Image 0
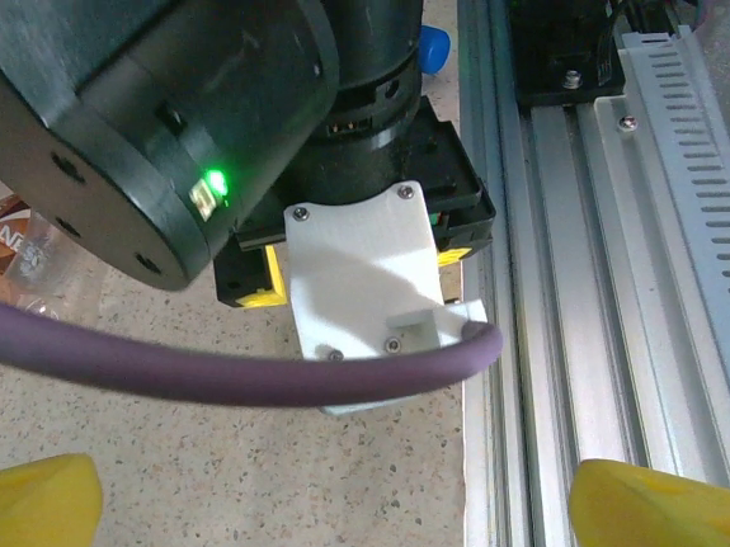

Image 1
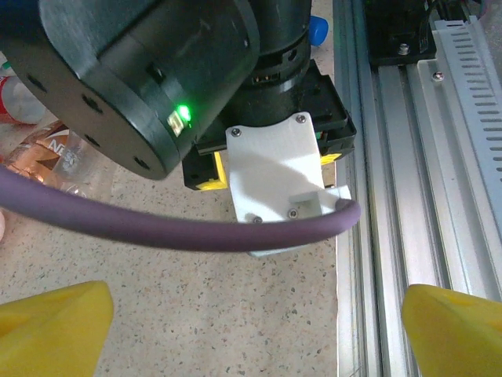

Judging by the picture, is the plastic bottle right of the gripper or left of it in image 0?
left
